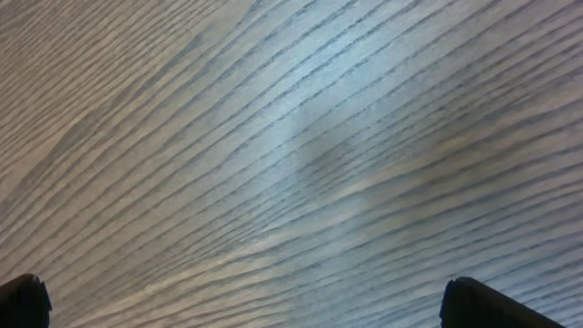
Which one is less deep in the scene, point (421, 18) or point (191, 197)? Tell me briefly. Measured from the camera, the closer of point (421, 18) and point (191, 197) is point (421, 18).
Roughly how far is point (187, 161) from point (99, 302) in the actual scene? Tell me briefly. The actual distance between point (187, 161) and point (99, 302) is close to 12.8 centimeters.
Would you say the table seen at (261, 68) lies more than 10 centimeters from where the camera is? yep
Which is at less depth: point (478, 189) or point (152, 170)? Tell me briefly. In the depth comparison of point (478, 189) and point (152, 170), the closer one is point (478, 189).
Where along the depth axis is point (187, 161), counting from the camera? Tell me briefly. Relative to the camera, point (187, 161) sits at a depth of 25.7 centimeters.
